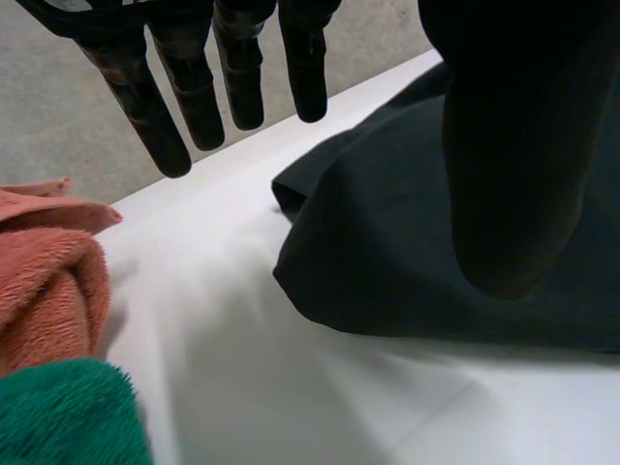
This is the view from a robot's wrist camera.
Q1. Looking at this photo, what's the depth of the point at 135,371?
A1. 20.1 centimeters

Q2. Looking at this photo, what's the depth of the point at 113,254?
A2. 35.5 centimeters

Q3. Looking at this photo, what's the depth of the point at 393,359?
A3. 16.1 centimeters

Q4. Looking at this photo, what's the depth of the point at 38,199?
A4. 21.8 centimeters

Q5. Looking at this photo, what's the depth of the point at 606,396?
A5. 12.5 centimeters

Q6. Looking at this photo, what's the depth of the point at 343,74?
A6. 65.7 centimeters

